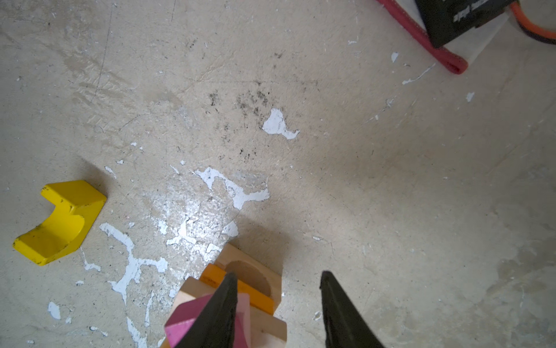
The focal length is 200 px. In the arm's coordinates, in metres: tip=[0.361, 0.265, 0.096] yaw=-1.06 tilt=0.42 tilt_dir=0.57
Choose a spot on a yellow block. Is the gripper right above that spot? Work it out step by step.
Yellow block: at (56, 237)
Where the gripper would land: (278, 227)
Offset right in the picture ~ -0.190 m
Offset up in the picture ~ -0.003 m
Picture right, in the arm's axes = (cos(yaw), sin(yaw)) = (cos(-1.06), sin(-1.06)) = (0.489, -0.872)
Picture up, in the arm's axes = (-sin(yaw), cos(yaw)) = (0.872, 0.489)
Move = offset right * picture right + offset up * picture up = -0.190 * (0.489, -0.872) + (-0.003) * (0.872, 0.489) = (-0.096, 0.164) m
Goal = tip + move = (0.361, 0.265) + (-0.096, 0.164) = (0.265, 0.429) m
Length of the move = sqrt((-0.096)**2 + 0.164**2) = 0.190 m
Lined up (within 0.02 m)? 0.190 >= 0.02, so no
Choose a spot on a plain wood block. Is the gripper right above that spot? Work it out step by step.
Plain wood block: at (253, 273)
Where the gripper would land: (278, 227)
Offset right in the picture ~ -0.020 m
Offset up in the picture ~ -0.031 m
Picture right, in the arm's axes = (cos(yaw), sin(yaw)) = (cos(-1.06), sin(-1.06)) = (0.489, -0.872)
Picture up, in the arm's axes = (-sin(yaw), cos(yaw)) = (0.872, 0.489)
Move = offset right * picture right + offset up * picture up = -0.020 * (0.489, -0.872) + (-0.031) * (0.872, 0.489) = (-0.037, 0.002) m
Goal = tip + move = (0.361, 0.265) + (-0.037, 0.002) = (0.324, 0.267) m
Length of the move = sqrt((-0.037)**2 + 0.002**2) = 0.037 m
Lined up (within 0.02 m)? 0.037 >= 0.02, so no
